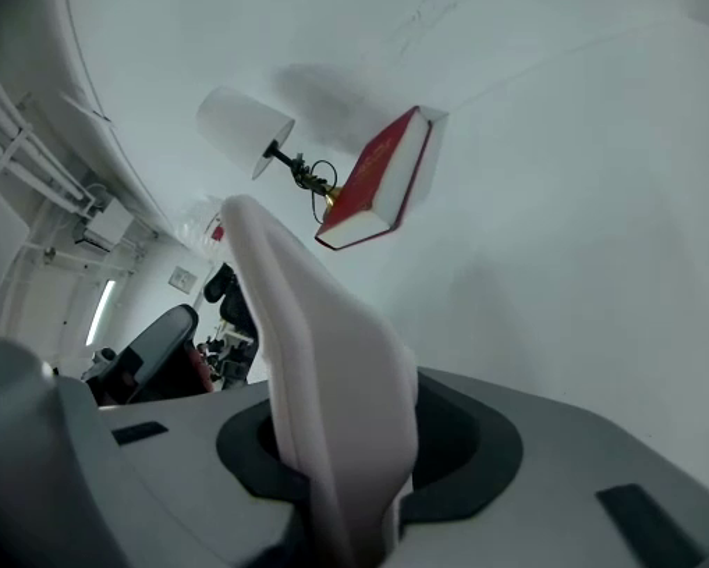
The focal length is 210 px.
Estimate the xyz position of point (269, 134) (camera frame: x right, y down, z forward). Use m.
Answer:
(-0.166, -0.272, 0.325)

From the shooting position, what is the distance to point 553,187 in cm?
10.9

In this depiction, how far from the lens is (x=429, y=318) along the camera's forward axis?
17.2 centimetres

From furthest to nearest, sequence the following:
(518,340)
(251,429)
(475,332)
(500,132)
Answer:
1. (500,132)
2. (475,332)
3. (518,340)
4. (251,429)

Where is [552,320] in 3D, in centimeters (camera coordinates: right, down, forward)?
(11.5, 2.5, 9.3)

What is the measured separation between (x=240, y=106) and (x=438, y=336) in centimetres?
49.3

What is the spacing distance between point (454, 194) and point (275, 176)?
69.3 centimetres

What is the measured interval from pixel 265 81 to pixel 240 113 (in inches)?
5.68

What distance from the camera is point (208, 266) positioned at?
14.490 ft

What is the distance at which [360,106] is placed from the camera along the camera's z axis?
1.125ft

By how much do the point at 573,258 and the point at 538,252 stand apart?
2.4 cm

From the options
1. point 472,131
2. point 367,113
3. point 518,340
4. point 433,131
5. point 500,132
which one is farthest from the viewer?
point 367,113

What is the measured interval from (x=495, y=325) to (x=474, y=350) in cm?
2.2

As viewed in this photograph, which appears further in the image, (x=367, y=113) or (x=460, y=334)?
(x=367, y=113)

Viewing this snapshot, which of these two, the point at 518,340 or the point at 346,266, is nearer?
the point at 518,340

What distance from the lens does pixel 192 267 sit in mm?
4227

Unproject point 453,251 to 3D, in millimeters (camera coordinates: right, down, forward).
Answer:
(89, -29, 175)

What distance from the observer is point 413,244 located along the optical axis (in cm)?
22.6

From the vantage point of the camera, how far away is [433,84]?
0.247 m

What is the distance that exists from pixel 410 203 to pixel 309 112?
0.367 meters

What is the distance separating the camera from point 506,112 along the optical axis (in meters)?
0.167

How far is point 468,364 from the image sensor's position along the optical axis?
12.9cm

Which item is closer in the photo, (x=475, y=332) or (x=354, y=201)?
(x=475, y=332)
